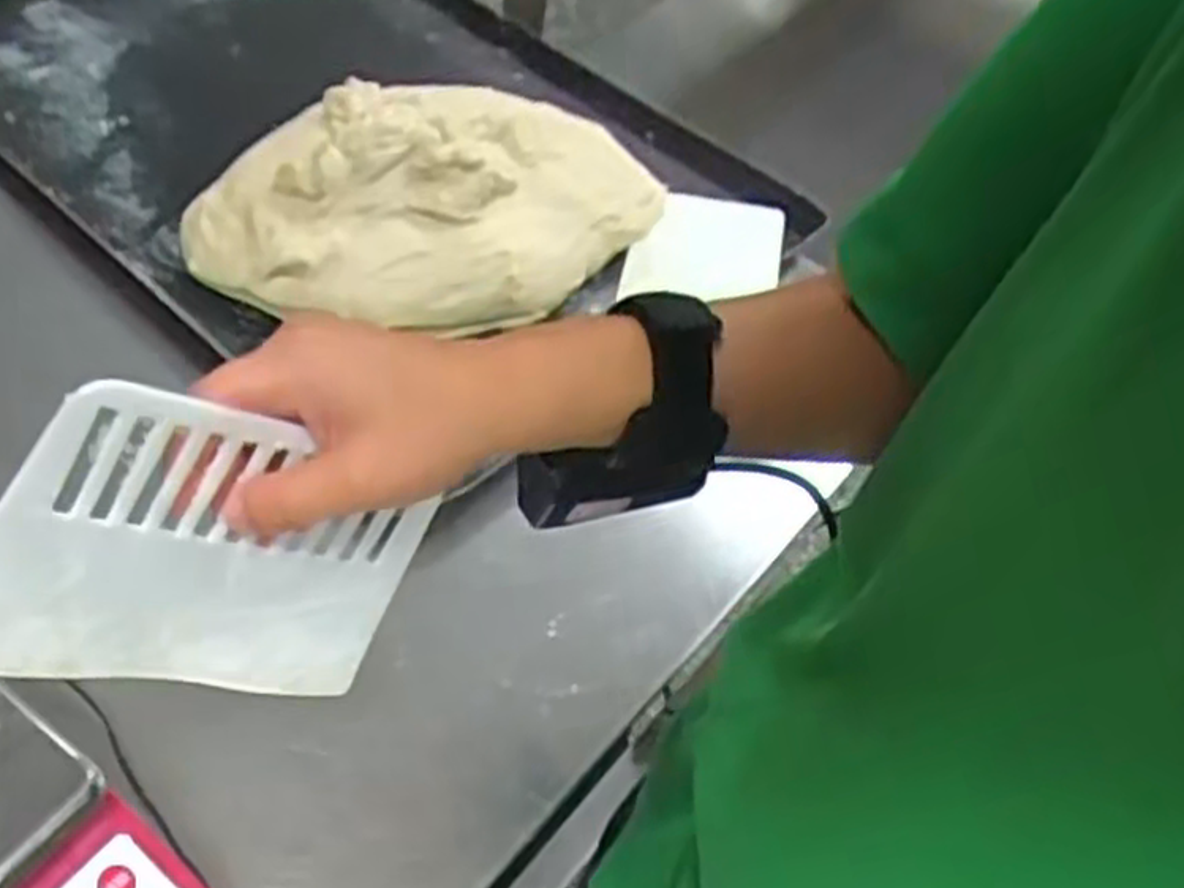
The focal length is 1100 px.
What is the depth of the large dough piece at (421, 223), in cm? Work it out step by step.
Edge pixels: (211, 183), (649, 232)
Actual span ≈ 28.8 cm
Span in the image = √((649 - 211)² + (232 - 183)²) = 441 px
Depth = focal length × actual span / span in the image = 1100 × 28.8 / 441 = 71.8 cm
